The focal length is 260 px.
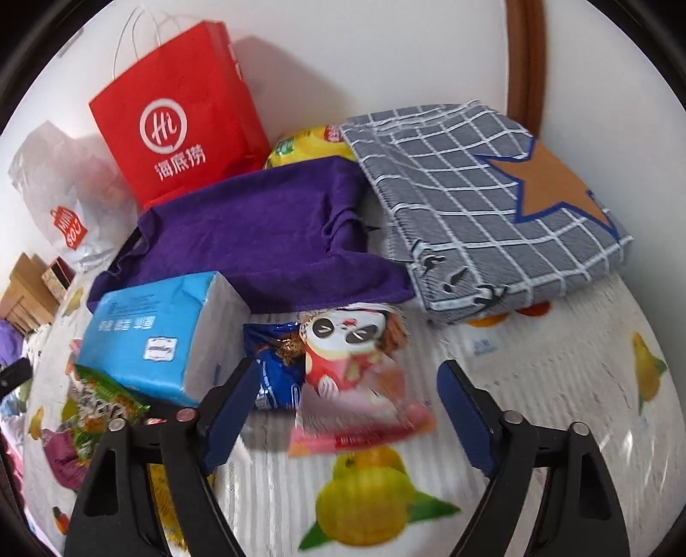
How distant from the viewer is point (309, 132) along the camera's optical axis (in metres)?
0.35

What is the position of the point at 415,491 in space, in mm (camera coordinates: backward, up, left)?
(-110, -108, -37)

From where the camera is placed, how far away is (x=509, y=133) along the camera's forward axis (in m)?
0.26

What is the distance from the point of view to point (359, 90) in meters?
0.34

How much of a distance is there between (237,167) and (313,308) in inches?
9.97

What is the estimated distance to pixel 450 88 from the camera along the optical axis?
0.33 m

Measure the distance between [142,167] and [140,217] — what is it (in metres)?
0.08

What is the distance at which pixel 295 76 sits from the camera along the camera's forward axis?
0.31m

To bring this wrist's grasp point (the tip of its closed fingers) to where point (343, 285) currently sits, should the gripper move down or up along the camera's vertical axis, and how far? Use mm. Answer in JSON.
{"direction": "up", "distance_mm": 41}

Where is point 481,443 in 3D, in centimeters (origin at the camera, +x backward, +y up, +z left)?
(-6.4, -4.7, -4.1)

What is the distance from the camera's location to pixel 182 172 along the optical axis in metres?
0.30

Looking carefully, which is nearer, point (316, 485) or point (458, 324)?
point (316, 485)

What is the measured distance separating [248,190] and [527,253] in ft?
1.09

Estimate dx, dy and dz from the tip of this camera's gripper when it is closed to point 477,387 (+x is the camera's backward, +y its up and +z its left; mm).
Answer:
(-11, -22, -78)

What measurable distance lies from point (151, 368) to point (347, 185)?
22.8 centimetres

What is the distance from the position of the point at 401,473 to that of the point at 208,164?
0.40 m

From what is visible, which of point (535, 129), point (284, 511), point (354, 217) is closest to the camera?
point (284, 511)

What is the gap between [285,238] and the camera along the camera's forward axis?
0.839ft

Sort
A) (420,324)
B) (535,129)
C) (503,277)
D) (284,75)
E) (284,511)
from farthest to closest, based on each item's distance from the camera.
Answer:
(535,129) → (284,75) → (420,324) → (503,277) → (284,511)

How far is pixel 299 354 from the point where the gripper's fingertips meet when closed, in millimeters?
45

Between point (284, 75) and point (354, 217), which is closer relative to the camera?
point (354, 217)

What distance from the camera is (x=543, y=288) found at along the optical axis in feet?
0.49

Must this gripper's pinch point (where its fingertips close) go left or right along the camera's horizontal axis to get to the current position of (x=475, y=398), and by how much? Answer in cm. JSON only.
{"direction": "right", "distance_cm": 4.3}

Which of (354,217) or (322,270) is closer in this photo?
(322,270)

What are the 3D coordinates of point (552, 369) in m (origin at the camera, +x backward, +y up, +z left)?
(-0.134, -0.053, -0.139)

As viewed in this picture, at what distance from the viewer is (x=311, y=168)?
30.6 cm

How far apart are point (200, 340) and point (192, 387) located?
28 millimetres
